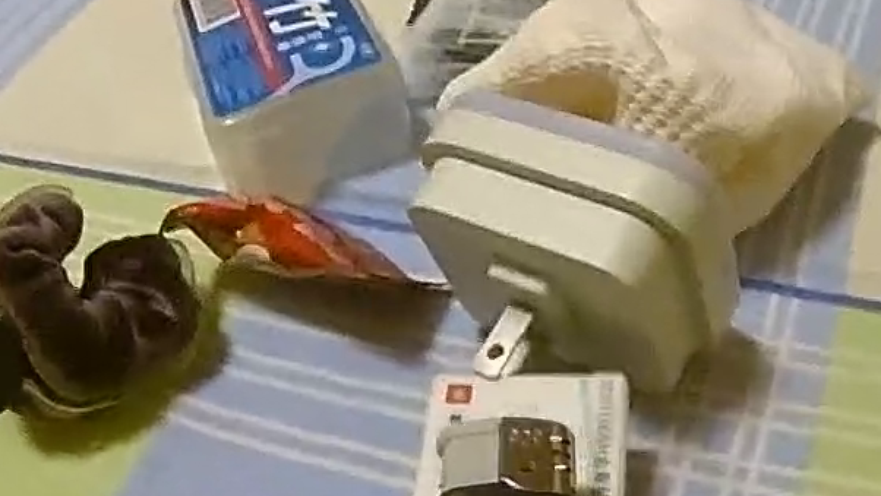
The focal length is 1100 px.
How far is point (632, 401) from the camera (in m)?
0.245
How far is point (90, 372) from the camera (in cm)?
24.2
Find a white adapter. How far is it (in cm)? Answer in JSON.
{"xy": [572, 233], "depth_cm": 20.7}
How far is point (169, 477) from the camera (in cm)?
24.4
